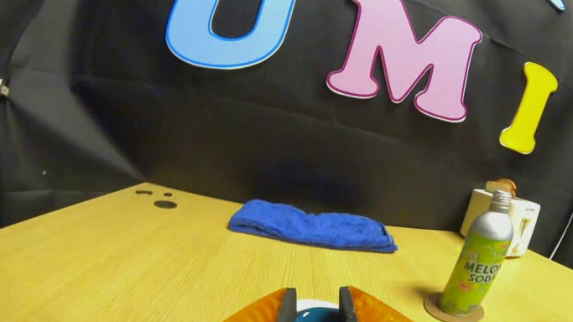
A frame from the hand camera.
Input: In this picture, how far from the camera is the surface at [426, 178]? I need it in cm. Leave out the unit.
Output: 59.0
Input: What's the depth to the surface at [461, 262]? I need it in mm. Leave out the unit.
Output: 243
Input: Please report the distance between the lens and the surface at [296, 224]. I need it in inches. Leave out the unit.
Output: 20.9
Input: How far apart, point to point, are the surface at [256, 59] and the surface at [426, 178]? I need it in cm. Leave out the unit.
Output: 51.4
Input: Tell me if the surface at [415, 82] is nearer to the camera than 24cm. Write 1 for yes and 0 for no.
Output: 0
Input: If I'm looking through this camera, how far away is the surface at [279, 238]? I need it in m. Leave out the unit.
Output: 0.474
